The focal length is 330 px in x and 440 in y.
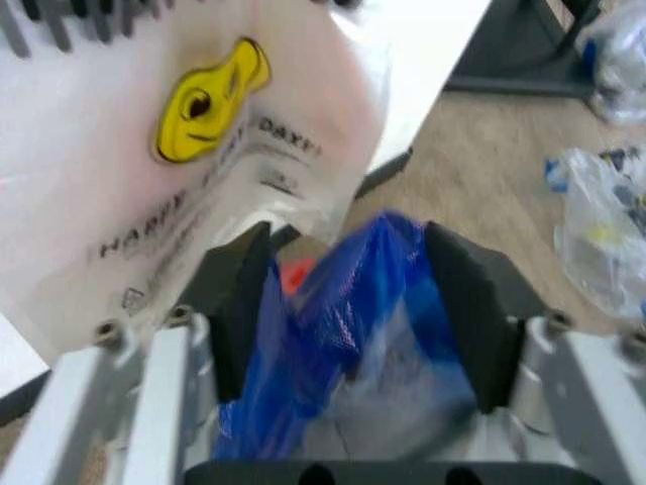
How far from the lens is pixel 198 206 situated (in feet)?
1.033

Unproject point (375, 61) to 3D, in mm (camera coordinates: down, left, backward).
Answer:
(-111, -44, -261)

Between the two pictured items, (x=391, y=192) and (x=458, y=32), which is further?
(x=391, y=192)

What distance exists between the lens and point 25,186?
0.593ft

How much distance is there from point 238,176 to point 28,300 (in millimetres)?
197

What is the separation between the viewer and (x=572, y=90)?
1.082 meters

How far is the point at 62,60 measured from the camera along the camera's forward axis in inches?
6.21

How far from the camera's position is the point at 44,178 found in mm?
184

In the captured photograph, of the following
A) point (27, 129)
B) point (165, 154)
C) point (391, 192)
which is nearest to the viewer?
point (27, 129)

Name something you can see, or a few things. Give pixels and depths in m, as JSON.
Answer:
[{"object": "bag", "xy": [151, 152], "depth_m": 0.221}]

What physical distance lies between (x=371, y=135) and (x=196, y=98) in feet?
0.513

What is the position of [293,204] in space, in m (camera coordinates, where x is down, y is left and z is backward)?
(-0.038, 0.036, -0.411)

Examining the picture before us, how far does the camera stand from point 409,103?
578 mm

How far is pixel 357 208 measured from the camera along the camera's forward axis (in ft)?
2.358

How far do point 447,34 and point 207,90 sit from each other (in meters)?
0.417

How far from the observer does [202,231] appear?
357 mm

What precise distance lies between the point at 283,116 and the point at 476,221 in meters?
0.654

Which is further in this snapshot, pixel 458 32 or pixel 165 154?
pixel 458 32
